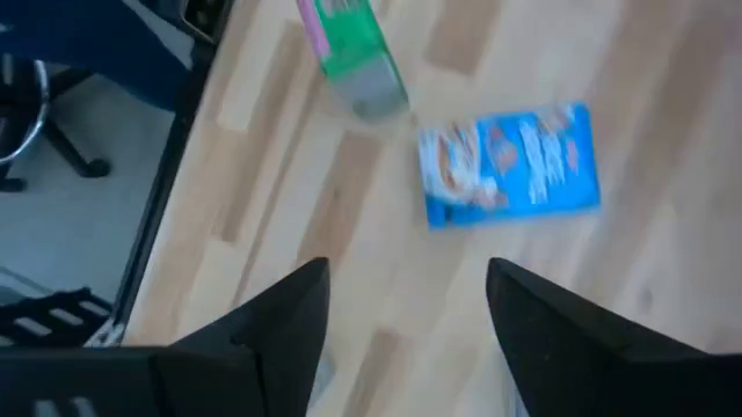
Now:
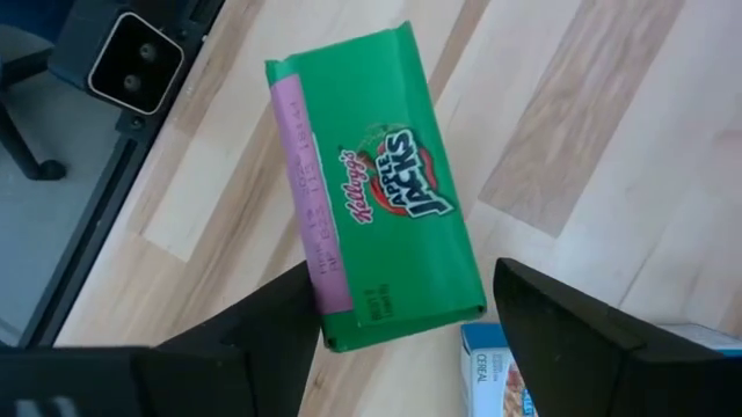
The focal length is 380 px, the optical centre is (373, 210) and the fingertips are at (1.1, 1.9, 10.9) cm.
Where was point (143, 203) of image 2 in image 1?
[213, 98]
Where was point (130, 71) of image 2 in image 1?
[198, 8]
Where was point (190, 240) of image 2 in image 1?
[247, 112]
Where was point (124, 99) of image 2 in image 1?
[198, 26]
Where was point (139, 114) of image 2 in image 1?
[205, 39]
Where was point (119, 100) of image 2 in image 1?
[196, 27]
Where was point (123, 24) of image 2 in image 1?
out of view
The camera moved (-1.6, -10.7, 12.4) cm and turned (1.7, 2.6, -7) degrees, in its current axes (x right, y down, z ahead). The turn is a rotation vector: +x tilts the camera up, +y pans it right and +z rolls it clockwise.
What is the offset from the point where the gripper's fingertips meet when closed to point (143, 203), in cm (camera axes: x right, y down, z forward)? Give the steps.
Match in image 1: (213, 98)
Lens distortion: small
With the camera's turn undone = (213, 98) rotated by (-1.7, -2.6, 7) degrees = (208, 88)
Disparity in y = 88 - 203 = -115 px
Pixels from centre = 88 - 210 = -122 px
Depth = (focal length × move down - pixels from centre × move ahead) / disparity = (380 × (-10.7) - (-122) × 12.4) / (-115) = (-4066 - (-1512.8)) / (-115) = -2553.2 / (-115) = 22.2 cm
Right of the camera ≈ -13.6 cm
Down from the camera ≈ -0.4 cm
From the fingertips = (right, down, depth) - fingertips = (-13.6, -0.4, 22.2) - (1.1, 1.9, 10.9) = (-14.7, -2.3, 11.3) cm
Between the fingers? no
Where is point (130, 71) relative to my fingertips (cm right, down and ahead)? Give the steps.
Match in image 1: (198, 8)
Lens distortion: small
With the camera's turn undone = (198, 8) rotated by (-1.7, -2.6, 7) degrees = (205, -3)
Disparity in x = 205 - 130 = 75 px
Pixels from centre = 205 - 373 = -168 px
Depth = (focal length × move right - pixels from centre × move ahead) / disparity = (380 × (-1.6) - (-168) × 12.4) / 75 = (-608 - (-2083.2)) / 75 = 1475.2 / 75 = 19.7 cm
Right of the camera ≈ -12.8 cm
Down from the camera ≈ -7.3 cm
From the fingertips = (right, down, depth) - fingertips = (-12.8, -7.3, 19.7) - (1.1, 1.9, 10.9) = (-13.9, -9.2, 8.8) cm
Between the fingers? no
